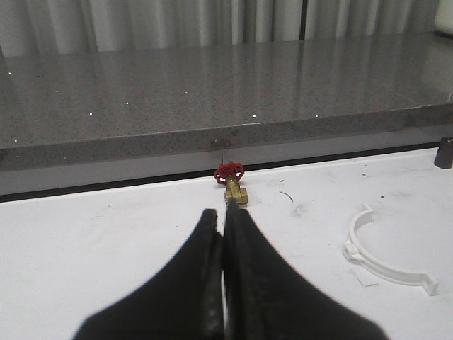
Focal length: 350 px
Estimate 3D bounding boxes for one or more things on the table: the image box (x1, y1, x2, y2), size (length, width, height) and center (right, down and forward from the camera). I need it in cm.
- white curved plastic part: [343, 204, 438, 295], [13.6, 7.5, 1.7], [19.0, 10.6, 45.2] cm

